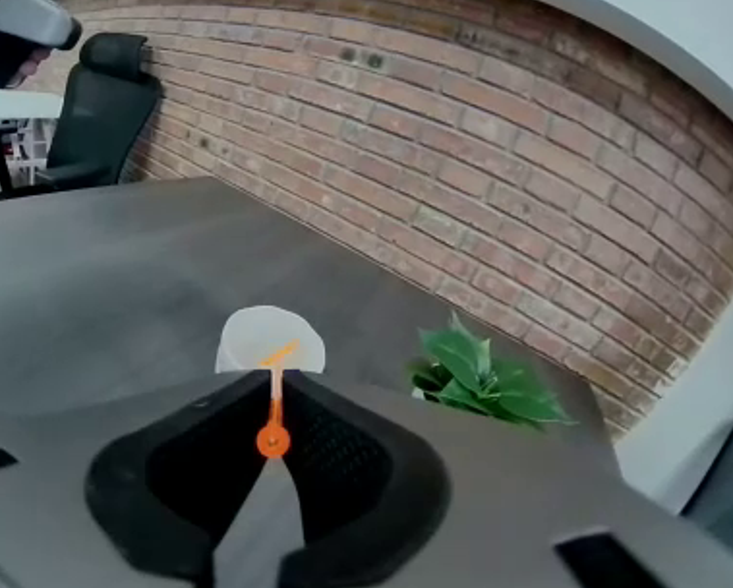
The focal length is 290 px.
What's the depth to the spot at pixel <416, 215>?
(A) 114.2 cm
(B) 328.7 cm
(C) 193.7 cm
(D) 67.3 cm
D
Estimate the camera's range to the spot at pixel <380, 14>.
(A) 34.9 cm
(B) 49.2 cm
B
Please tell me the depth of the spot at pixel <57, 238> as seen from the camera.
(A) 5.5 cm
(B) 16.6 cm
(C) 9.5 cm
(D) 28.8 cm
D
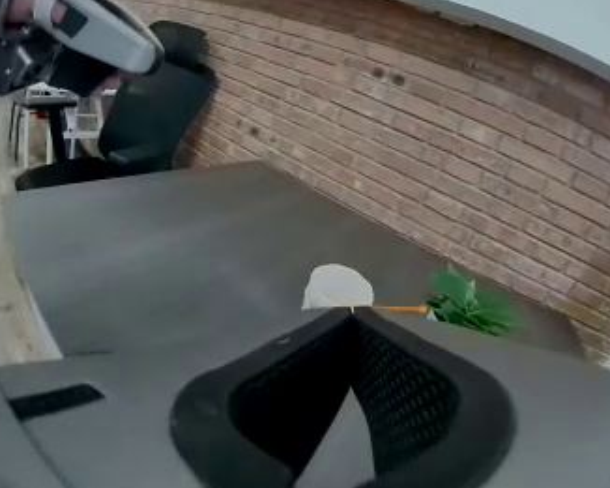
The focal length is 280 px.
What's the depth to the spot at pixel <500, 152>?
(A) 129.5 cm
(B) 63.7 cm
B
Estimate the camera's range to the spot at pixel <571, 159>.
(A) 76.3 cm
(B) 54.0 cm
B
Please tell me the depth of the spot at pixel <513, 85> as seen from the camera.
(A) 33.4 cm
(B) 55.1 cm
B
